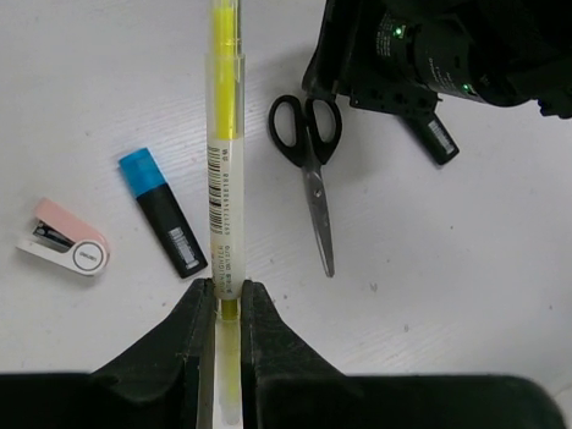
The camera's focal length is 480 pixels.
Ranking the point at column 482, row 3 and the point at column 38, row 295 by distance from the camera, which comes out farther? The point at column 38, row 295 is farther.
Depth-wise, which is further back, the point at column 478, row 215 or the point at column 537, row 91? the point at column 478, row 215
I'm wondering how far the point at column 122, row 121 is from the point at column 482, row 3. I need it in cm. Around 27.0 cm.
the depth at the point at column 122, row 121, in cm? The depth is 37.8 cm.
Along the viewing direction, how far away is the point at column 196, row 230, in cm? 38.0 cm from the camera.
